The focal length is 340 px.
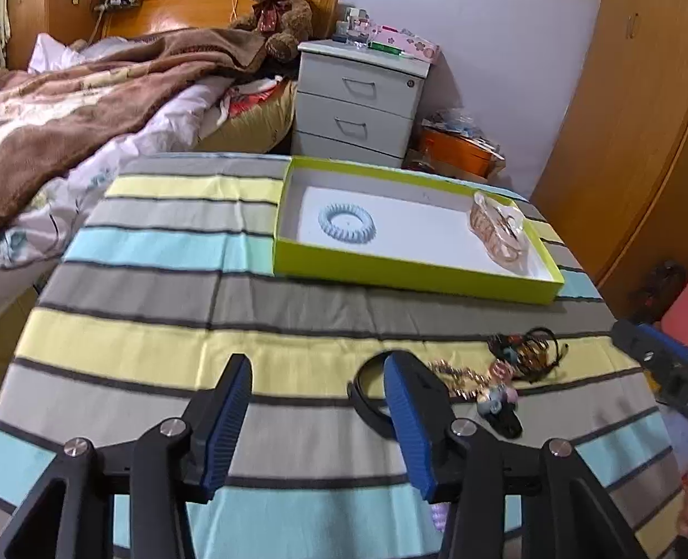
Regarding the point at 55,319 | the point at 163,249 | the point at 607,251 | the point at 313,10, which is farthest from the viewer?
the point at 313,10

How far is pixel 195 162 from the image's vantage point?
0.373 meters

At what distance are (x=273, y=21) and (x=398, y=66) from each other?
49.3 centimetres

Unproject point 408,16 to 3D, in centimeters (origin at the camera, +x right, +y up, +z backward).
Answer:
(29.0, 107.2, -108.1)

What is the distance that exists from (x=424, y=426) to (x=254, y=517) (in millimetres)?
126

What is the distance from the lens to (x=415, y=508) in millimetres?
159

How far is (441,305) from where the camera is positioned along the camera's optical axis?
28.0 cm

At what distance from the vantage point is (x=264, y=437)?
0.175 meters

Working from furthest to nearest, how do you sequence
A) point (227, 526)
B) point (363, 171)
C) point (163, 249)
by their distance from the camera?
1. point (363, 171)
2. point (163, 249)
3. point (227, 526)

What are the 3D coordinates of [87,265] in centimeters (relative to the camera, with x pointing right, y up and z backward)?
(-21.4, 1.1, -22.7)

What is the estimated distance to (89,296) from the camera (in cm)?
20.8

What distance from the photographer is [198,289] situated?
0.783 feet

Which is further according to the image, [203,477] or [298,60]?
[298,60]

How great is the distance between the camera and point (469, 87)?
120.8 cm

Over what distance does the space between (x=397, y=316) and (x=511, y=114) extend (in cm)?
139.3

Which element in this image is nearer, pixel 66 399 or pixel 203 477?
pixel 203 477

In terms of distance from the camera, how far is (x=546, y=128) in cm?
120.4

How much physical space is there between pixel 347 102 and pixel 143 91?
1.998 feet

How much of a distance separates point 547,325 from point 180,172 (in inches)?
16.79

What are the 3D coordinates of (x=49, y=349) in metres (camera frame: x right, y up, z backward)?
(-0.204, -0.051, -0.169)

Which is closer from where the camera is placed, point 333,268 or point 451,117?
point 333,268

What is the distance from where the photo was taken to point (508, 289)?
286mm

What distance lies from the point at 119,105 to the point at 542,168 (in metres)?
1.639
